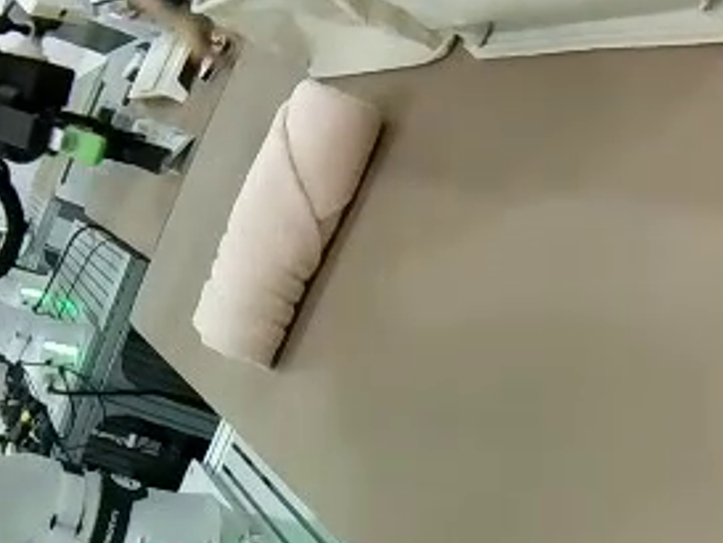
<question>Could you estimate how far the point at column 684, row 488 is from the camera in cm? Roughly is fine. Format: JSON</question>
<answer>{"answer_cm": 36}</answer>
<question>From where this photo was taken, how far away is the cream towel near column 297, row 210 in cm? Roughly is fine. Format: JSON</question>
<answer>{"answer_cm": 71}</answer>
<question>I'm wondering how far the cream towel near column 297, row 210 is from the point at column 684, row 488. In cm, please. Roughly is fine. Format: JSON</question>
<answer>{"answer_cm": 41}</answer>
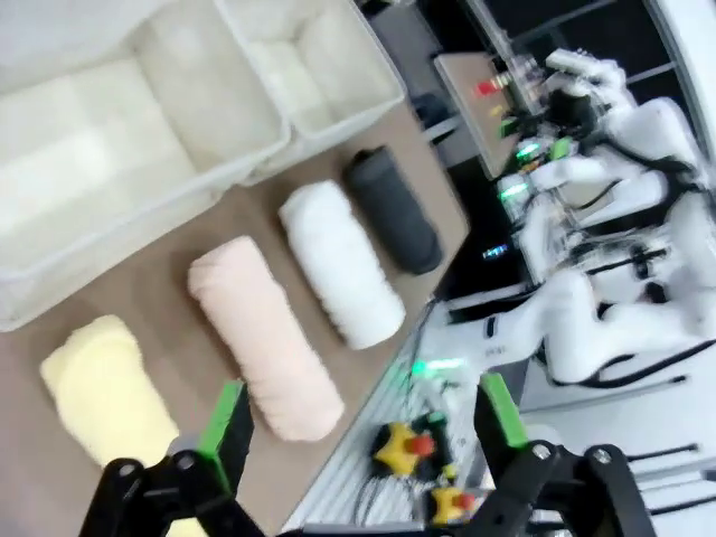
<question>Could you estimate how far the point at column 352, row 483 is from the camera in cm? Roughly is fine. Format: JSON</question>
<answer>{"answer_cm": 66}</answer>
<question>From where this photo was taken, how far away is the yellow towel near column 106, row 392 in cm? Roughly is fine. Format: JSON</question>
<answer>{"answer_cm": 23}</answer>
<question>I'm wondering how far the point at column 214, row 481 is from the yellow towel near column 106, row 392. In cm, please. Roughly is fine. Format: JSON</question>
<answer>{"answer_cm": 20}</answer>
